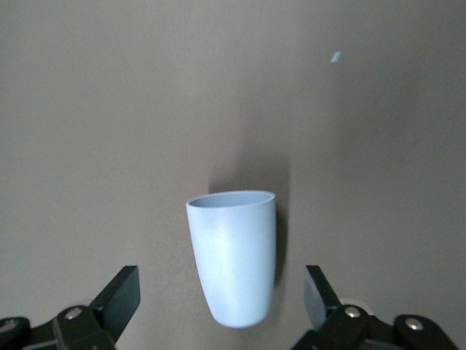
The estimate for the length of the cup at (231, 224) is 118 mm.
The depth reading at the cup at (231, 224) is 212 mm.
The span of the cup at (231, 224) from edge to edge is 68 mm.
